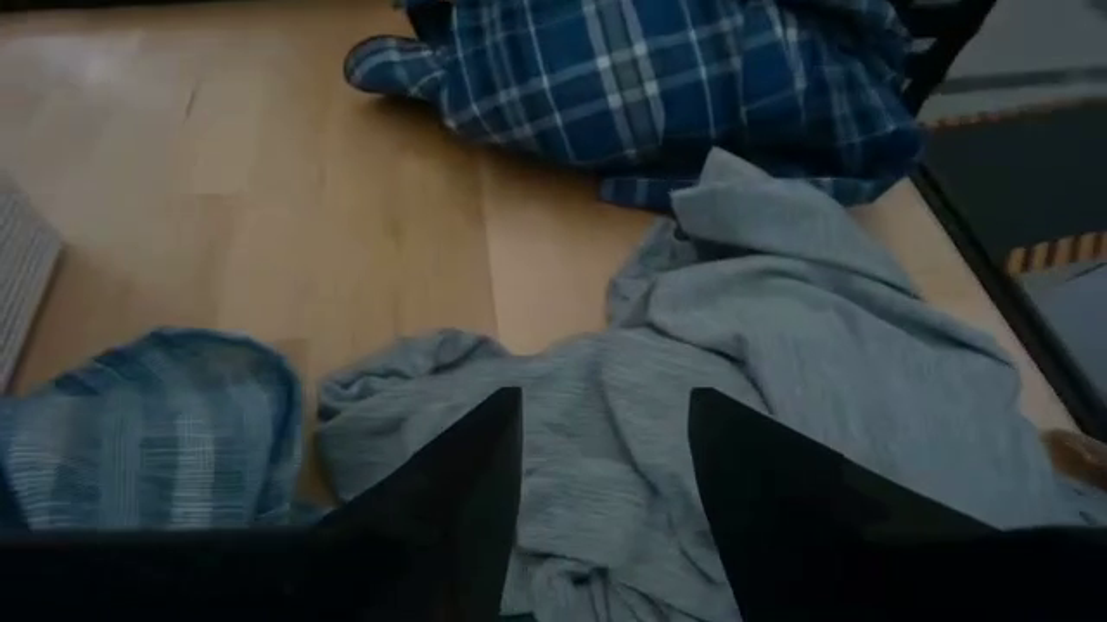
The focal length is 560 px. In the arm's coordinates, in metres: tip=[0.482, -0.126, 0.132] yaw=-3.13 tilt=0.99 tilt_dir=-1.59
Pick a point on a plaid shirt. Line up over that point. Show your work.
Plaid shirt: at (606, 85)
Where the gripper would land: (578, 539)
Error right in the image ≈ 0.015 m
Error up in the image ≈ 0.194 m
Image right, in the arm's axes = (cos(yaw), sin(yaw)) = (cos(-3.13), sin(-3.13)) = (-1.000, -0.012)
Image up, in the arm's axes = (-sin(yaw), cos(yaw)) = (0.012, -1.000)
Move = error right × image right + error up × image up = 0.015 × (-1.000, -0.012) + 0.194 × (0.012, -1.000) = (-0.013, -0.194) m
Goal = tip + move = (0.482, -0.126) + (-0.013, -0.194) = (0.469, -0.320) m
Length of the move = √((-0.013)² + (-0.194)²) = 0.194 m
Lined up before the move (within 0.02 m)? 0.194 ≥ 0.02, so no
